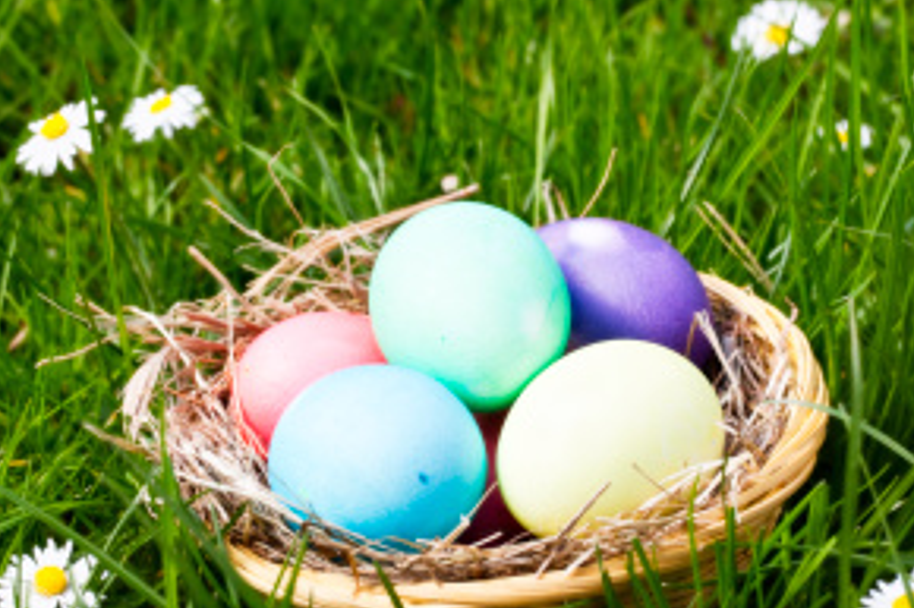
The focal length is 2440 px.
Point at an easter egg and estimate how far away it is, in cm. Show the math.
Position in the image: (606, 433)
Edge pixels: (499, 489), (707, 379)
Size in the image = sqrt((707 - 499)**2 + (489 - 379)**2) = 235 px
Real size ~ 5.5 cm
Depth = focal length * real size / size in the image = 2440 * 5.5 / 235 = 57.1 cm
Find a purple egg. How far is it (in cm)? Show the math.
Position in the image: (628, 285)
Edge pixels: (540, 228), (710, 344)
Size in the image = sqrt((710 - 540)**2 + (344 - 228)**2) = 206 px
Real size ~ 5.3 cm
Depth = focal length * real size / size in the image = 2440 * 5.3 / 206 = 62.8 cm
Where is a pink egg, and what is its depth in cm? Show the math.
Position in the image: (297, 367)
Edge pixels: (237, 407), (364, 316)
Size in the image = sqrt((364 - 237)**2 + (407 - 316)**2) = 156 px
Real size ~ 4.0 cm
Depth = focal length * real size / size in the image = 2440 * 4.0 / 156 = 62.6 cm
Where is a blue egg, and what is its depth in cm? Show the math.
Position in the image: (379, 455)
Edge pixels: (272, 439), (483, 470)
Size in the image = sqrt((483 - 272)**2 + (470 - 439)**2) = 213 px
Real size ~ 5.0 cm
Depth = focal length * real size / size in the image = 2440 * 5.0 / 213 = 57.3 cm
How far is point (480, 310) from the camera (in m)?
0.604
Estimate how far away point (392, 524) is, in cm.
57.1
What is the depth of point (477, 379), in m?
0.612
